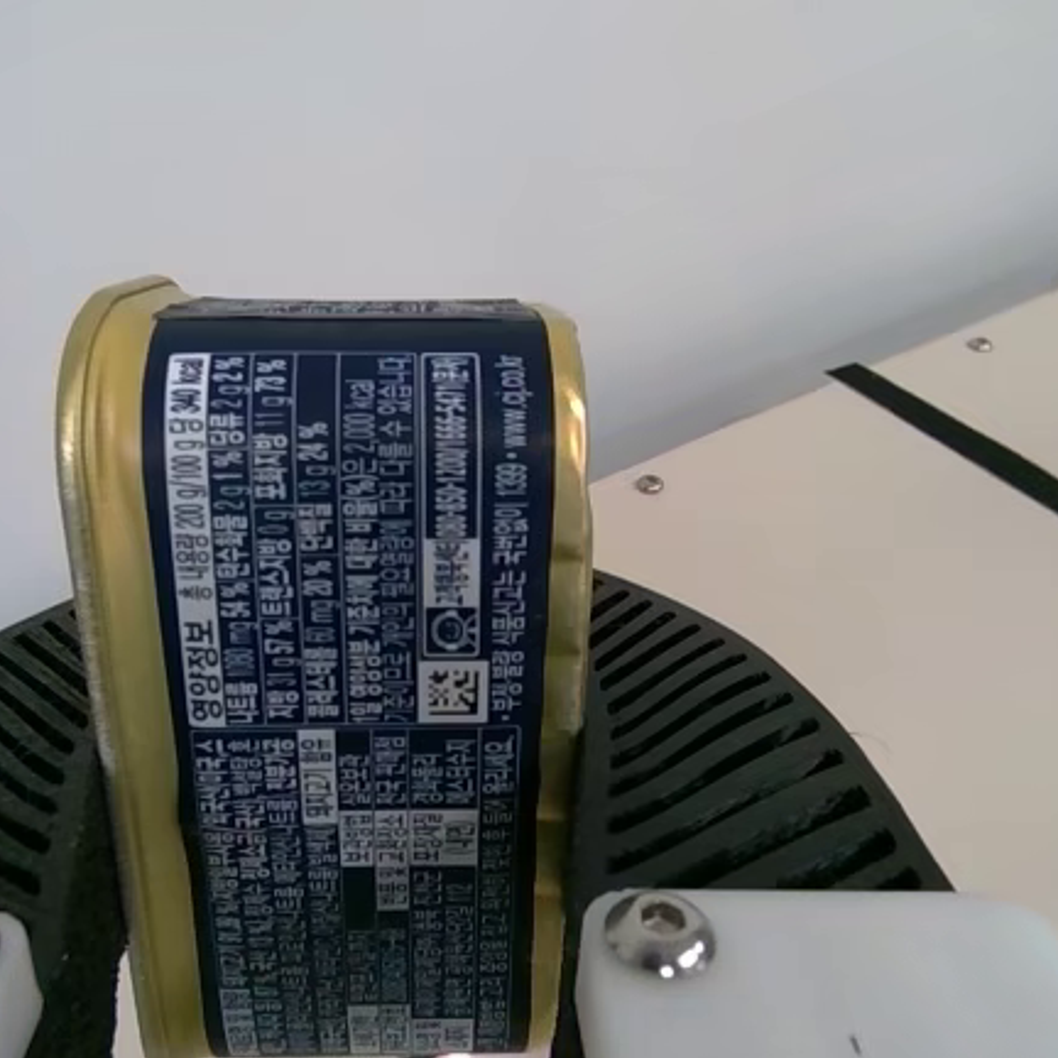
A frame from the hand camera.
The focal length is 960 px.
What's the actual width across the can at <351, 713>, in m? Approximately 0.048 metres
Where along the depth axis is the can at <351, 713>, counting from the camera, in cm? Approximately 9.5 centimetres
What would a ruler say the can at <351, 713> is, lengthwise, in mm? Approximately 82 millimetres
